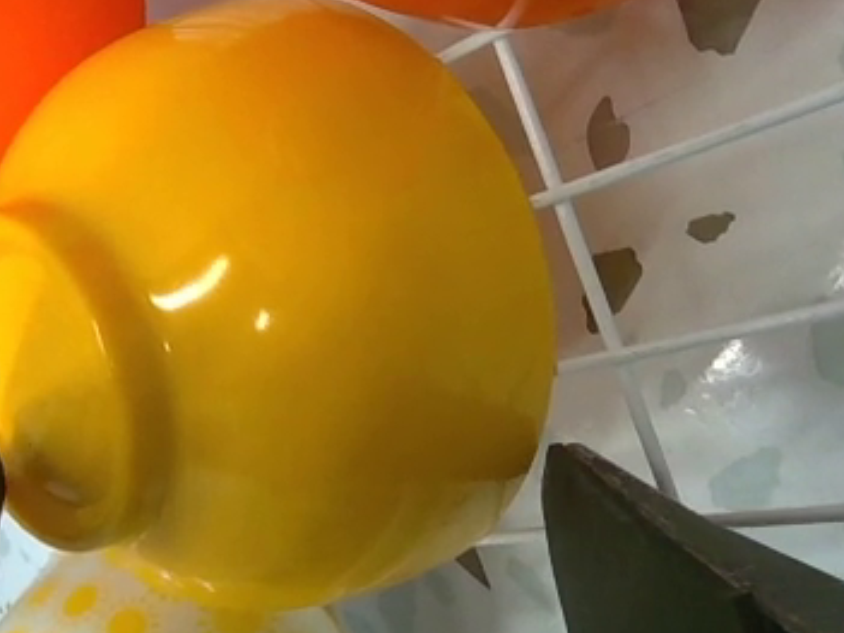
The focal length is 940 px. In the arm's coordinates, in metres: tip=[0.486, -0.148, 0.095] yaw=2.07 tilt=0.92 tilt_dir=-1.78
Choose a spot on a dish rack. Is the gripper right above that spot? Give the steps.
Dish rack: pixel (797, 160)
Going straight down, the gripper lands at: (271, 460)
Gap right in the picture ≈ 0.046 m
Gap up in the picture ≈ 0.045 m
Picture right, in the arm's axes = (cos(yaw), sin(yaw)) = (cos(2.07), sin(2.07)) = (-0.479, 0.878)
Picture up, in the arm's axes = (-sin(yaw), cos(yaw)) = (-0.878, -0.479)
Move = gap right * picture right + gap up * picture up = 0.046 * (-0.479, 0.878) + 0.045 * (-0.878, -0.479) = (-0.062, 0.019) m
Goal = tip + move = (0.486, -0.148) + (-0.062, 0.019) = (0.424, -0.129) m
Length of the move = sqrt((-0.062)^2 + 0.019^2) = 0.065 m
Lined up (within 0.02 m)? 0.065 >= 0.02, so no
